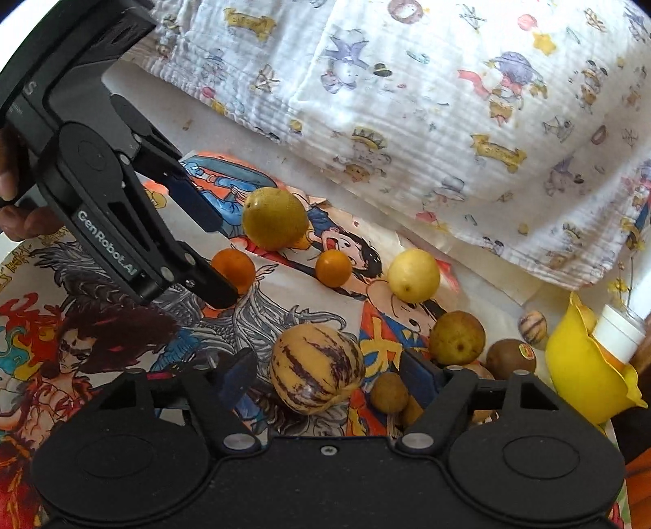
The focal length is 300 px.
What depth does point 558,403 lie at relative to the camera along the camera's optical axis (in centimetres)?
6.3

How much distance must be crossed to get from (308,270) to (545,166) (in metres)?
0.30

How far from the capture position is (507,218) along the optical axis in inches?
13.14

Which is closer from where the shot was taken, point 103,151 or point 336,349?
point 103,151

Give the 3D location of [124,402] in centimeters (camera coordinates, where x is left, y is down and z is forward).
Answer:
(6.1, 3.6, 7.1)

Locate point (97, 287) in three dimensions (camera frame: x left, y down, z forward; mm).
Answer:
(141, 4, 147)

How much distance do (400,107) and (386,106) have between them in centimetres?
1.4

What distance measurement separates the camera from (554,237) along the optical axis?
32.4 centimetres

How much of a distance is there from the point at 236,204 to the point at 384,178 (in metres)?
0.16

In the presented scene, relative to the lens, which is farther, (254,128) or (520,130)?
(254,128)

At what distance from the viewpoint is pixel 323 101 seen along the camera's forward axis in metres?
0.27

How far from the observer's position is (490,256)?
378mm

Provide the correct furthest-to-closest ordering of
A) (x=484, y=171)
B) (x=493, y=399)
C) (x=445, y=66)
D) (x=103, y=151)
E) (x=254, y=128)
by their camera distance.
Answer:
(x=254, y=128) → (x=484, y=171) → (x=445, y=66) → (x=103, y=151) → (x=493, y=399)

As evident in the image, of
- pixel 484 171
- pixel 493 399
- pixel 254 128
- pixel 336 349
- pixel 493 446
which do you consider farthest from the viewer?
pixel 254 128

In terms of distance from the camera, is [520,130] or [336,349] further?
[520,130]

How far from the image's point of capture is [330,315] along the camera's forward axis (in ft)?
0.78

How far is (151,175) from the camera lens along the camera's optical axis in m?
0.18

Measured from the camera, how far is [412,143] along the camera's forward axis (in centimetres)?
27.7

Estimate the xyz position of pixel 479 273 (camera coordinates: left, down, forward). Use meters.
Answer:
(-0.217, -0.011, 0.401)

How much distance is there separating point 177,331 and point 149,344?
21 mm

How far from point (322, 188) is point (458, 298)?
0.754 feet

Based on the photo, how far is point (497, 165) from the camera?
0.27 metres

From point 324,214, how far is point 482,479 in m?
0.35
